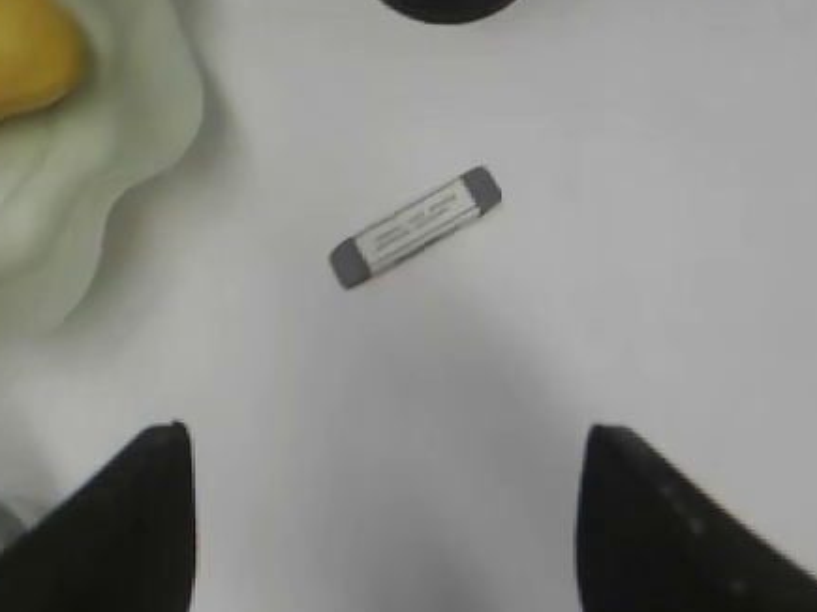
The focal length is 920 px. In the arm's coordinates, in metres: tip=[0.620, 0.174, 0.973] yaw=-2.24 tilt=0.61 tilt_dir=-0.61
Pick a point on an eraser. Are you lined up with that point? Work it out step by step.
Eraser: at (466, 198)
Spot straight below the gripper: (396, 491)
Offset right in the picture ~ 0.025 m
Offset up in the picture ~ 0.102 m
Picture right, in the arm's axes = (cos(yaw), sin(yaw)) = (cos(-2.24), sin(-2.24)) = (-0.620, -0.784)
Picture up, in the arm's axes = (-sin(yaw), cos(yaw)) = (0.784, -0.620)
Move = offset right * picture right + offset up * picture up = 0.025 * (-0.620, -0.784) + 0.102 * (0.784, -0.620) = (0.064, -0.083) m
Target = tip + move = (0.620, 0.174) + (0.064, -0.083) = (0.684, 0.091) m
Distance to move = sqrt(0.064**2 + (-0.083)**2) = 0.105 m
Lined up (within 0.02 m)? 0.105 >= 0.02, so no
